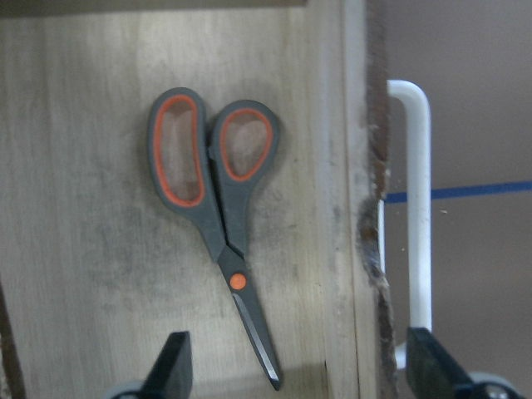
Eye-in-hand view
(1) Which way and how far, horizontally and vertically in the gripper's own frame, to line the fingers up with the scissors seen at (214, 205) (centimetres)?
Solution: It's 4.4 centimetres left and 4.7 centimetres up in the gripper's frame.
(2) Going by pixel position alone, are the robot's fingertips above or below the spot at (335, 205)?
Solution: The robot's fingertips appear below the spot at (335, 205) in the photo.
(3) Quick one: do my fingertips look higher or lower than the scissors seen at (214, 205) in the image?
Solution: The fingertips are lower in the image.
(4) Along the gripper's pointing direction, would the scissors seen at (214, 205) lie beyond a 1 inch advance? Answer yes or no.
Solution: yes
